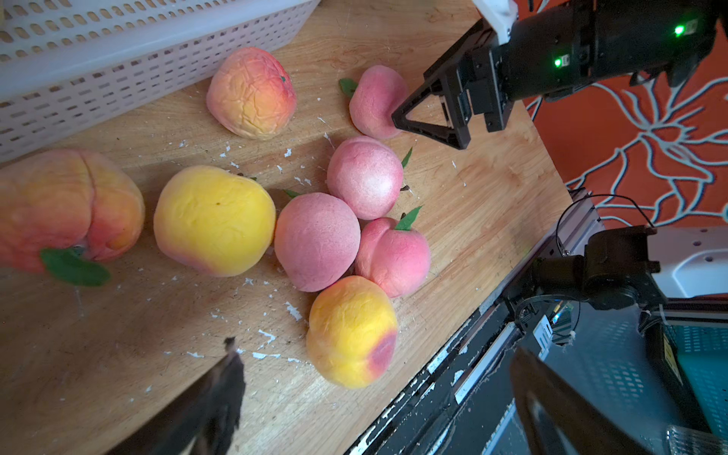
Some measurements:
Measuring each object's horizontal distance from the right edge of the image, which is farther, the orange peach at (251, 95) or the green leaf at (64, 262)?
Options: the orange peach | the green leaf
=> the green leaf
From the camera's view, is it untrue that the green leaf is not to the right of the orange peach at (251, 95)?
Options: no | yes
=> no
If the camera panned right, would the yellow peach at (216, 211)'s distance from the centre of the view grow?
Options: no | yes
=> yes
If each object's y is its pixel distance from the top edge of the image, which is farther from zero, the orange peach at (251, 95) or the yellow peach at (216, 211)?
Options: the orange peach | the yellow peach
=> the yellow peach
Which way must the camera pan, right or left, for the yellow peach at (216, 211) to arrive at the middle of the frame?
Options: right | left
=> left
